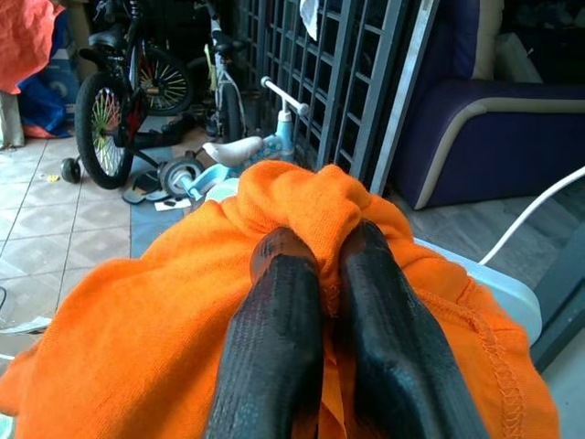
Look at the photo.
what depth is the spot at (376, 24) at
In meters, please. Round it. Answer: 1.09
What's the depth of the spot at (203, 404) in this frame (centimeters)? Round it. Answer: 9
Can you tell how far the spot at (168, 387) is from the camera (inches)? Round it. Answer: 3
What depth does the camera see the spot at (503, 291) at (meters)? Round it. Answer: 0.33
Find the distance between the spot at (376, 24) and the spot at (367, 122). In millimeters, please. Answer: 285
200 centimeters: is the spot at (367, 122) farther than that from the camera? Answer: No.
